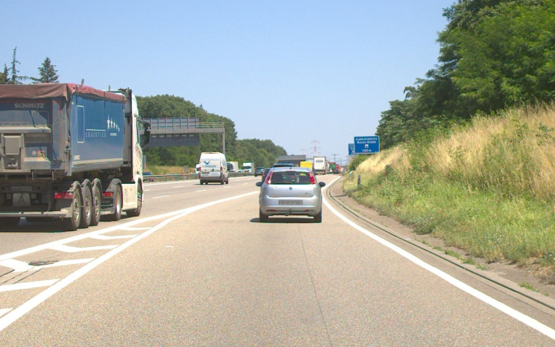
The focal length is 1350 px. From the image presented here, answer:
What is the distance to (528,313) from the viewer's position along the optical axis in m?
13.2

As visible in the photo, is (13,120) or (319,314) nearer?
(319,314)

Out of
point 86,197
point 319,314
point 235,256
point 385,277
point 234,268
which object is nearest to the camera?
point 319,314

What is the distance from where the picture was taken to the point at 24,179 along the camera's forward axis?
97.1 feet

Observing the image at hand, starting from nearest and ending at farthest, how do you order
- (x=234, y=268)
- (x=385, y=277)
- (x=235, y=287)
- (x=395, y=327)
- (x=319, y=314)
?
1. (x=395, y=327)
2. (x=319, y=314)
3. (x=235, y=287)
4. (x=385, y=277)
5. (x=234, y=268)

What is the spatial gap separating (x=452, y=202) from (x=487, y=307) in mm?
17080

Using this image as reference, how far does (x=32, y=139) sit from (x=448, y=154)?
63.2 feet

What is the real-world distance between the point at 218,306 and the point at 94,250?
7870 mm

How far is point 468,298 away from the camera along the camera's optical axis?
48.2 ft

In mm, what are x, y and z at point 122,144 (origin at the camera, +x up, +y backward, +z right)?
(754, -35386, -4063)

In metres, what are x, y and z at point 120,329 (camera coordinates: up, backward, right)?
(-1.37, -11.90, -1.39)

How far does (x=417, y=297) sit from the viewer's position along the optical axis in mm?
14643

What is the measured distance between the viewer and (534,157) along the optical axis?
30241mm

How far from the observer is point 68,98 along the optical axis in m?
28.9

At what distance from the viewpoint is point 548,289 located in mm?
15560

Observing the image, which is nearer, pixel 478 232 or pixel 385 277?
pixel 385 277

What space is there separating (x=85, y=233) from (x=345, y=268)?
29.7 feet

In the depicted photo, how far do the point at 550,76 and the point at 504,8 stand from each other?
10.6 meters

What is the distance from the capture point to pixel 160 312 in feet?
43.0

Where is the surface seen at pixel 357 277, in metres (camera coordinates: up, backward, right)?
(-1.29, -16.89, 1.00)

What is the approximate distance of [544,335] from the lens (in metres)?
11.6

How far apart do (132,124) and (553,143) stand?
14254 millimetres
